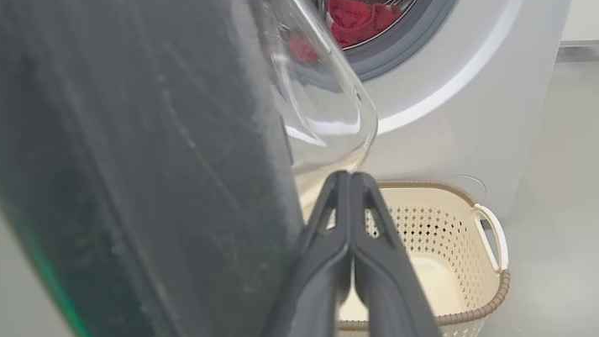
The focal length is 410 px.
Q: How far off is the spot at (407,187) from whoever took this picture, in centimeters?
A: ~59.2 centimeters
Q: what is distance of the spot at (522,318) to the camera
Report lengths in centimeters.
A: ~62.3 centimeters
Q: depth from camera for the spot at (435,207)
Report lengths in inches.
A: ~22.6 inches
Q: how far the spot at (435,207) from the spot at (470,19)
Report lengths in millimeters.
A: ~261 millimeters
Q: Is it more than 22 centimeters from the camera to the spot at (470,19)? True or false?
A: true
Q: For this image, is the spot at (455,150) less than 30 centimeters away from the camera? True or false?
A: false
